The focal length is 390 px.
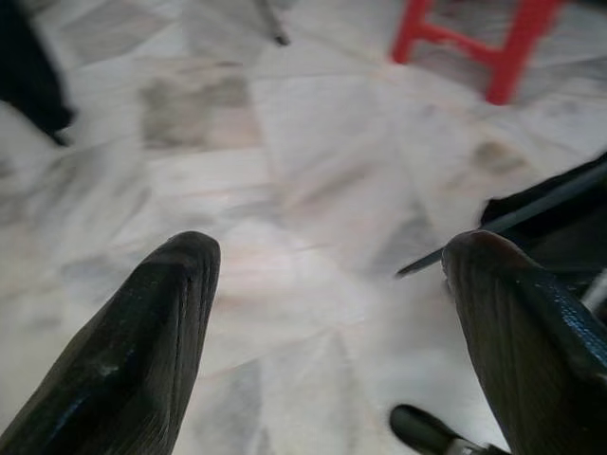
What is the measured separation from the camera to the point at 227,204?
2.969 ft

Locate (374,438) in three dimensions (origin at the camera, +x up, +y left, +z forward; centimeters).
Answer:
(-39.9, -12.7, 71.5)

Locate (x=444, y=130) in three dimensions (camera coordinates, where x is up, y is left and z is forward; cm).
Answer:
(23.9, -34.3, 94.9)

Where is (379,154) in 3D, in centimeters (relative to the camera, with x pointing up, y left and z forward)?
(17.6, -17.9, 93.1)

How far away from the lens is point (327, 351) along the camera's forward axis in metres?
0.796

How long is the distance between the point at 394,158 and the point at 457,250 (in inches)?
34.14

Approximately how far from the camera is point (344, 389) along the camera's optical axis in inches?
30.07

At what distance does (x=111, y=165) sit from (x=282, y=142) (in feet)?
1.429

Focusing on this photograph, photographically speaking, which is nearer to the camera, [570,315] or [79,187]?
[570,315]

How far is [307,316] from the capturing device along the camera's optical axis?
0.825m

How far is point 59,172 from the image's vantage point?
96.9 centimetres

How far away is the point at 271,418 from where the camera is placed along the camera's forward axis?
2.457 ft

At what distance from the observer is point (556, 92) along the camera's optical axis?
3.283 feet

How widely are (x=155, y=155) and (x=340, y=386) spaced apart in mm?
699

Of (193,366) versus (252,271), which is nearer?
(193,366)

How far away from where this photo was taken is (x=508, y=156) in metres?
0.924

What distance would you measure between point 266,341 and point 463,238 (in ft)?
2.491

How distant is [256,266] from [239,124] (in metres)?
0.374

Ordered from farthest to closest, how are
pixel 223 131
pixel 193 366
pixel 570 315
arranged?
1. pixel 223 131
2. pixel 193 366
3. pixel 570 315

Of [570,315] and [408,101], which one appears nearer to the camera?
[570,315]

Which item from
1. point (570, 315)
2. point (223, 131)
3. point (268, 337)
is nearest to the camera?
point (570, 315)

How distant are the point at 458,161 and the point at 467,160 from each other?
0.85 inches

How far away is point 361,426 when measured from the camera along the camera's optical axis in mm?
727
